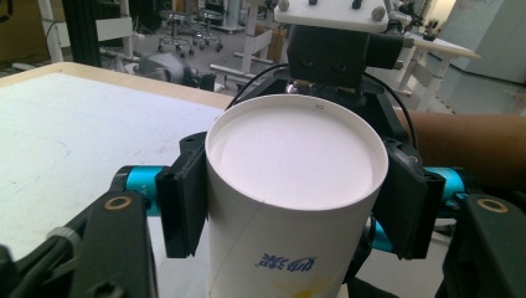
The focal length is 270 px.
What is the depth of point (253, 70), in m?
2.949
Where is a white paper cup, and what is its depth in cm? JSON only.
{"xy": [297, 155], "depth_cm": 8.3}
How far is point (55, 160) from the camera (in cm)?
29.3
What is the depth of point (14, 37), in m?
1.869
